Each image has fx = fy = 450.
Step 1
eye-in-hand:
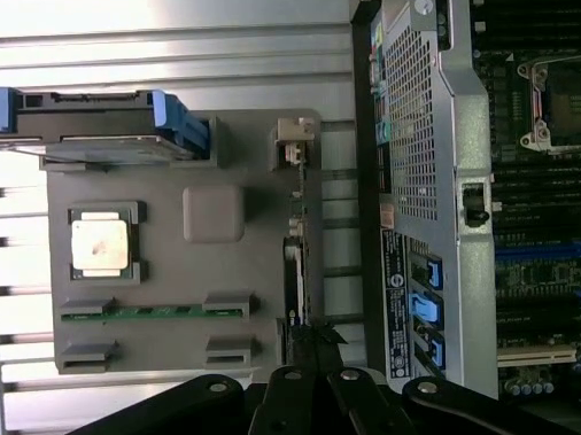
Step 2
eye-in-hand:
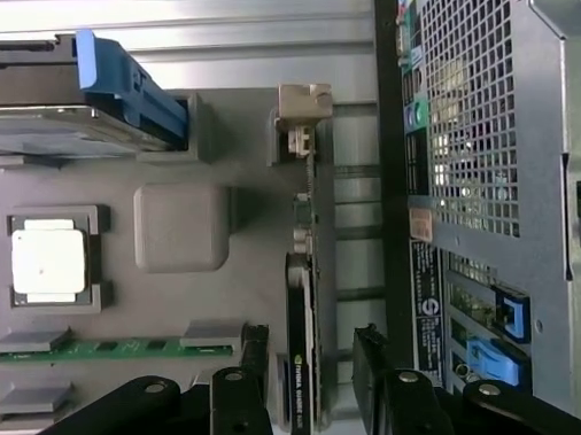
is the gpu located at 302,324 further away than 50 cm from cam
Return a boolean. false
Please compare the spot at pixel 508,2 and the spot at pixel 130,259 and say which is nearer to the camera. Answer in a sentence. Out of the spot at pixel 508,2 and the spot at pixel 130,259, closest to the camera is the spot at pixel 508,2.
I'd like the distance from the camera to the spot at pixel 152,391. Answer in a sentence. The distance between the lens and the spot at pixel 152,391 is 9.7 cm.
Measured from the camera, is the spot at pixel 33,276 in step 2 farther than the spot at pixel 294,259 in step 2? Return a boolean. true
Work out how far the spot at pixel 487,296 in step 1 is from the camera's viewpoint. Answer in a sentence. The spot at pixel 487,296 in step 1 appears at a camera distance of 20.6 cm.
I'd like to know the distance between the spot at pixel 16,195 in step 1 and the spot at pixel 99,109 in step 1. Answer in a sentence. The distance separating the spot at pixel 16,195 in step 1 and the spot at pixel 99,109 in step 1 is roughly 20.7 cm.
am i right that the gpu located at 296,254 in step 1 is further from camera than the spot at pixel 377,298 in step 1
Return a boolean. false
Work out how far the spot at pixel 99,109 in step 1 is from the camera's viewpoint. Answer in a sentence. Along the camera's viewing axis, the spot at pixel 99,109 in step 1 is 21.0 cm out.
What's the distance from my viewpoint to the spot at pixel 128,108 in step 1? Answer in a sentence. The spot at pixel 128,108 in step 1 has a depth from the camera of 21.0 cm.
